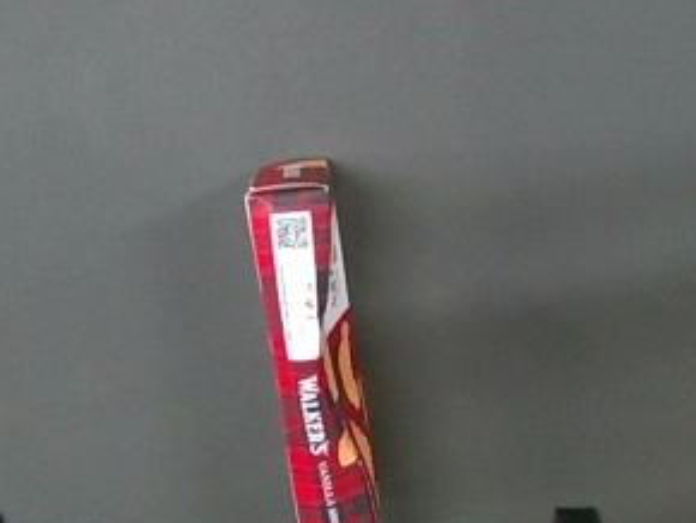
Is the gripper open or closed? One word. Open
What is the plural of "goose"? The plural of "goose" is "geese".
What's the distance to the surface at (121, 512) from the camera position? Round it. About 60 centimetres
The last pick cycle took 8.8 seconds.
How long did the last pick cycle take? The last pick cycle took 8.8 seconds.
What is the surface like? A plain grey surface
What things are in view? A red tartan Walker's box and a bit of dark gripper at the bottom edge are in view.
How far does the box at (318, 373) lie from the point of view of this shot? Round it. About 47 centimetres
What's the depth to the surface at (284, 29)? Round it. About 53 centimetres
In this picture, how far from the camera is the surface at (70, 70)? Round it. About 53 centimetres
